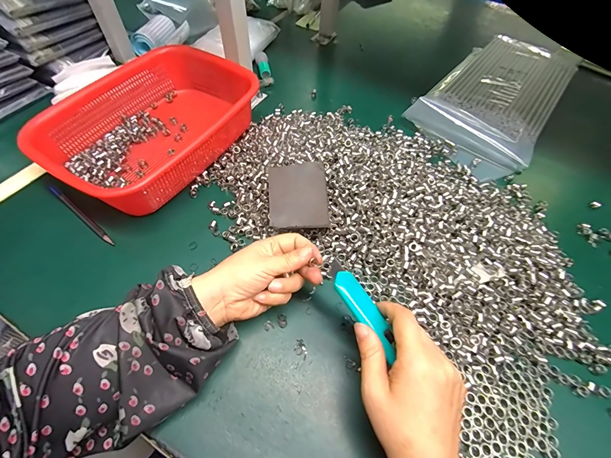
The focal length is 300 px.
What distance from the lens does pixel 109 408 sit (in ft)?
0.83

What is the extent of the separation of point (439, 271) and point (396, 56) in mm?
559

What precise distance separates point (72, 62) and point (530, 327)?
828 mm

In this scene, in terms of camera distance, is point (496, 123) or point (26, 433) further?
point (496, 123)

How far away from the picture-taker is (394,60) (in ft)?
2.26

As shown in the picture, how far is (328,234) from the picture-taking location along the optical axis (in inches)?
15.10

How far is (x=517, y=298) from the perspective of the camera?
343mm

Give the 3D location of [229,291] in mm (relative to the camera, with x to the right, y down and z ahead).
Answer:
(-70, 57, 277)

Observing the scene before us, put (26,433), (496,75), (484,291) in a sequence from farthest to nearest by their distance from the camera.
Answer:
(496,75), (484,291), (26,433)

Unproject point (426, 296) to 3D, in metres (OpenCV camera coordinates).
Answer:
(0.136, 0.076, 0.341)

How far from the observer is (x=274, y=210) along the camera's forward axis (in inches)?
14.11

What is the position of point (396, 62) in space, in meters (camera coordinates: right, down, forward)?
(0.206, -0.380, 0.688)

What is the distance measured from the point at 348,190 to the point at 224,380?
0.831 ft

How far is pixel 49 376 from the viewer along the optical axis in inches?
9.19

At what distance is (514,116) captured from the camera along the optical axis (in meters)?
0.51

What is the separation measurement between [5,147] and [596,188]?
100.2cm

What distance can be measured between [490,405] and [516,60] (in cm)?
65.4

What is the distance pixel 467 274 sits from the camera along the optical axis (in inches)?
13.97

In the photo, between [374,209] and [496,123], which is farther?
[496,123]

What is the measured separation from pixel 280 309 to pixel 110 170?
0.31 meters

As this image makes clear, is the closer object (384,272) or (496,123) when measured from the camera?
(384,272)

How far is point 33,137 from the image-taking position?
384 millimetres

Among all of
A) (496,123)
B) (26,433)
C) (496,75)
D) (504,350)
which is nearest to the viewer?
(26,433)
